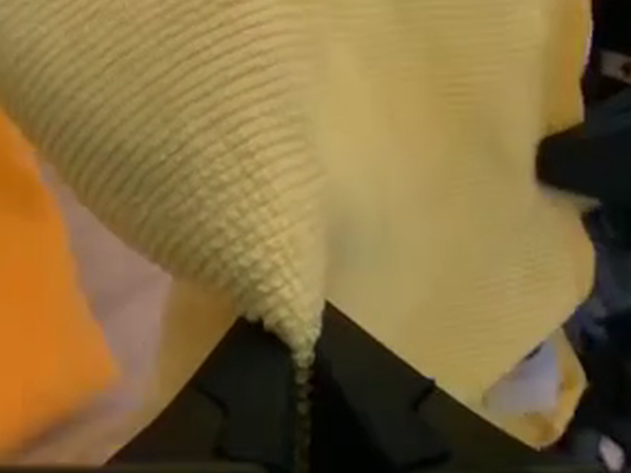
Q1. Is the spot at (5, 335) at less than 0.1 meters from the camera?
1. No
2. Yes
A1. 1

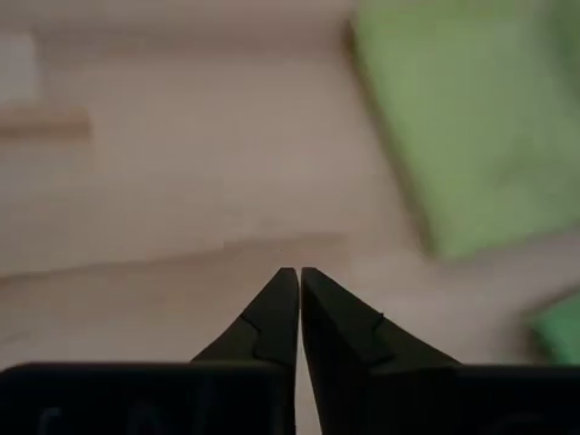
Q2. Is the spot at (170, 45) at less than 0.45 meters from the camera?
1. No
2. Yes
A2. 2

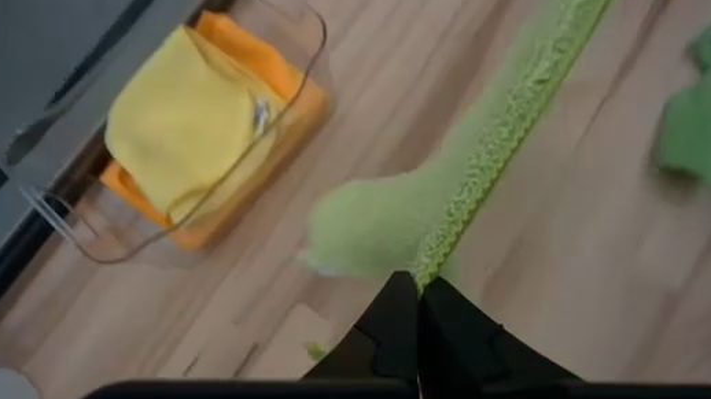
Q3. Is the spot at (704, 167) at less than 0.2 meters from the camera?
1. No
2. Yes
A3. 1

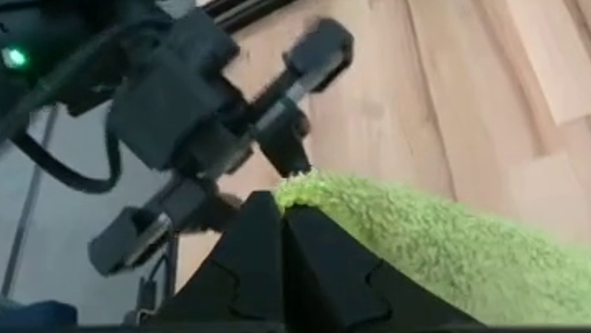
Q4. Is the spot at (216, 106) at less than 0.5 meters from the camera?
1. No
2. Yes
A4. 2

